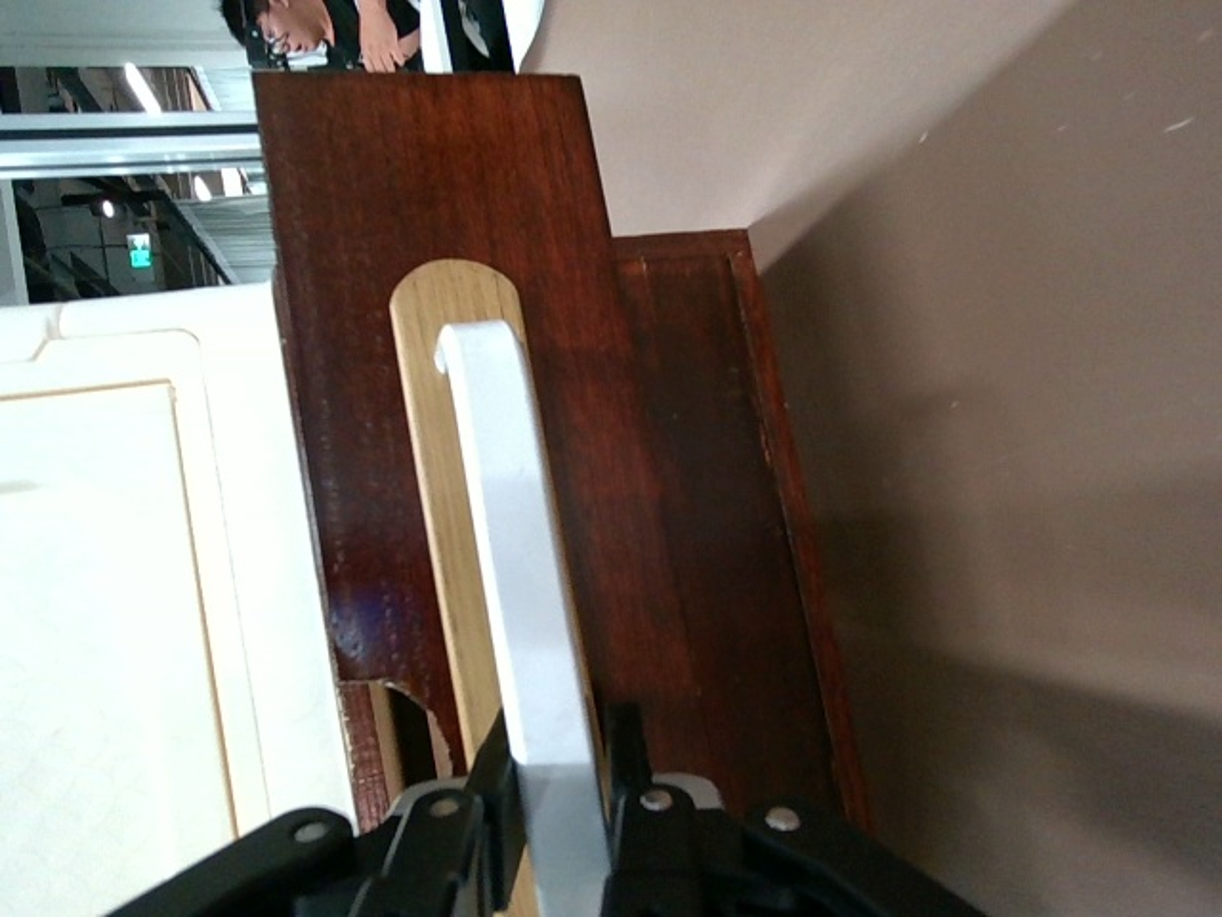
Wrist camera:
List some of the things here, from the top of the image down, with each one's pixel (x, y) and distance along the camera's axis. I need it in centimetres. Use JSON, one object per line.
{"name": "dark brown wooden cabinet", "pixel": [686, 522], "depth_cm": 31.4}
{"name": "white cabinet door", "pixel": [167, 682], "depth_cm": 26.6}

